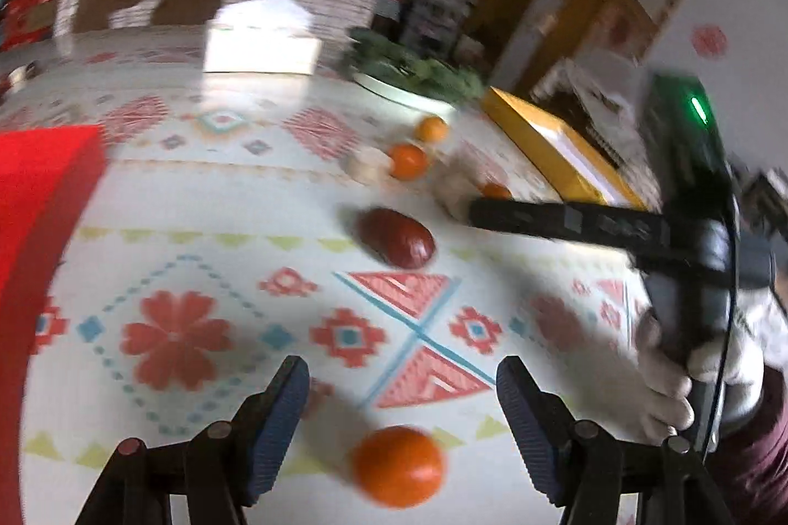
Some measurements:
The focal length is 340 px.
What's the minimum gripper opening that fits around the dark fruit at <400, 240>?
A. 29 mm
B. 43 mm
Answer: A
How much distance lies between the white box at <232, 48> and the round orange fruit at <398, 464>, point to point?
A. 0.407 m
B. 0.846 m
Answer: A
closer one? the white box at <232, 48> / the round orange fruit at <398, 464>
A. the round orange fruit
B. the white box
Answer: A
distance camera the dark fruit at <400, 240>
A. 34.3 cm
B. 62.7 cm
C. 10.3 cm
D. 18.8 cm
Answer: D
